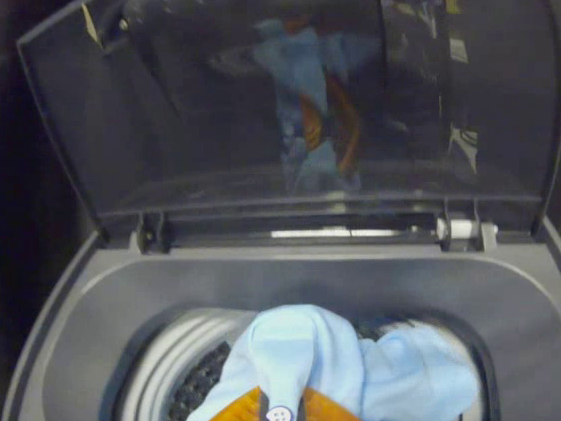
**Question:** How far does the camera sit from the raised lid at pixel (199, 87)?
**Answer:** 7.0 inches

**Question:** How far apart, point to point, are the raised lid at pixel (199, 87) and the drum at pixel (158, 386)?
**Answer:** 9.3 inches

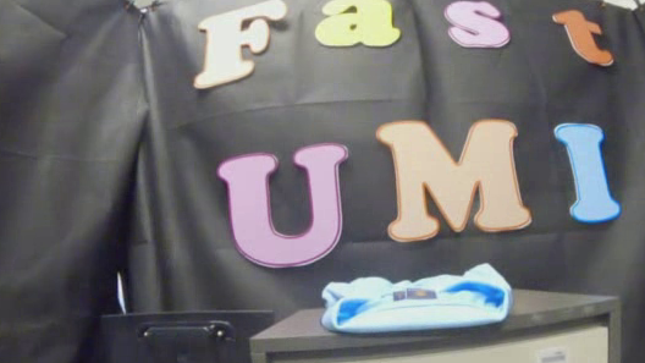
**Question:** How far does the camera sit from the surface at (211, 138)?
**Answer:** 38.8 inches

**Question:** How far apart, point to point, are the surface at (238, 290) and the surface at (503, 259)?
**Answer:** 24.2 inches

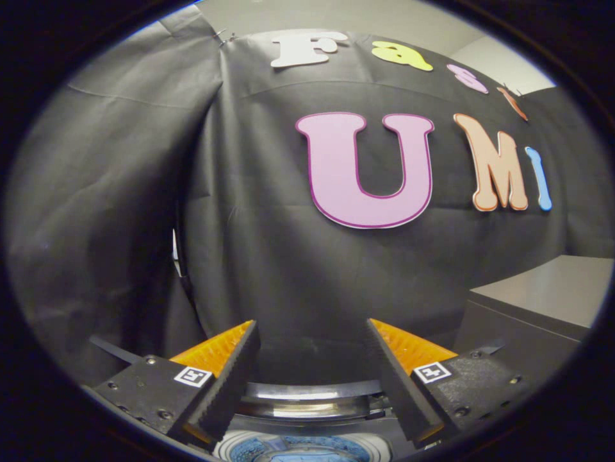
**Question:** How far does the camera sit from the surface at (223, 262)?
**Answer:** 15.5 inches

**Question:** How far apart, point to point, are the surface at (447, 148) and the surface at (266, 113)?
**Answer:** 17.6 inches

